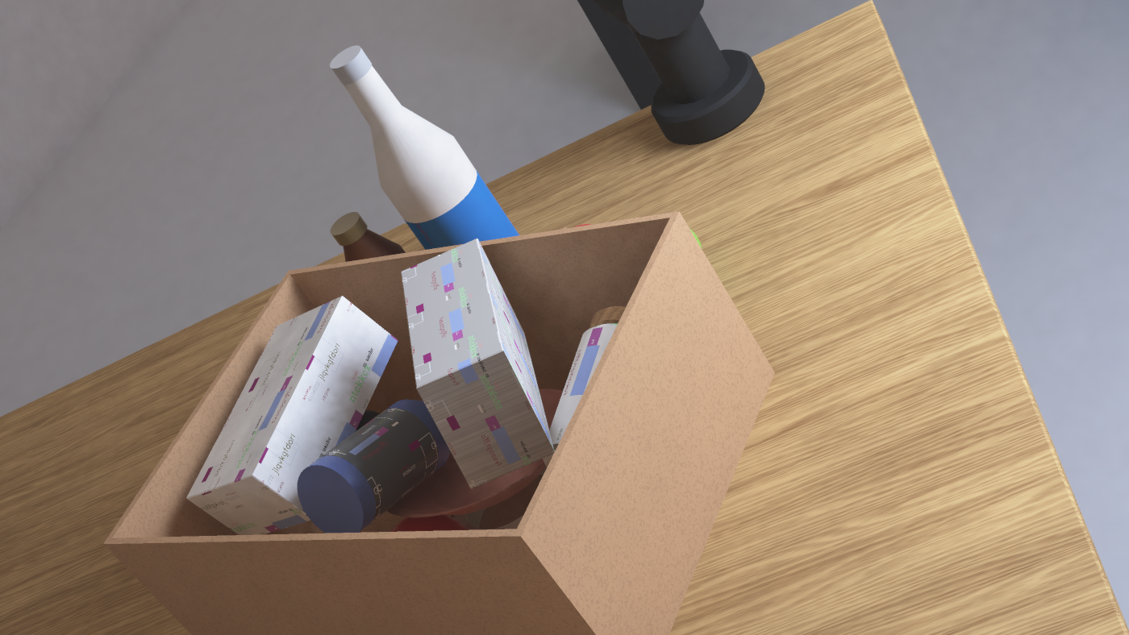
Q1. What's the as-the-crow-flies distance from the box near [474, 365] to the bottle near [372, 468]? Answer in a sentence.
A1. The 3D distance between the box near [474, 365] and the bottle near [372, 468] comes to 0.15 m.

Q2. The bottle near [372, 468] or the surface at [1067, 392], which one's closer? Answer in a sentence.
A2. In the depth comparison of the surface at [1067, 392] and the bottle near [372, 468], the closer one is the bottle near [372, 468].

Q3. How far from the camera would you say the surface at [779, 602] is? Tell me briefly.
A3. The surface at [779, 602] sits 1.14 m from the camera.

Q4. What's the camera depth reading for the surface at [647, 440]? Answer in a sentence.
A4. From where the picture was taken, the surface at [647, 440] is about 1.17 m away.

